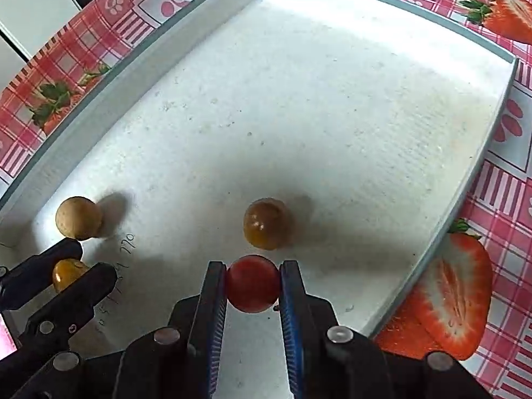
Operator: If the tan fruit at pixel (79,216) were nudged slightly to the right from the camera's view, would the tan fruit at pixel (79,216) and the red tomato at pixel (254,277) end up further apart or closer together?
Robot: Closer together.
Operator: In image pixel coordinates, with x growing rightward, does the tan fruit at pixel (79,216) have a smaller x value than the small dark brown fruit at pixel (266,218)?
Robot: Yes.
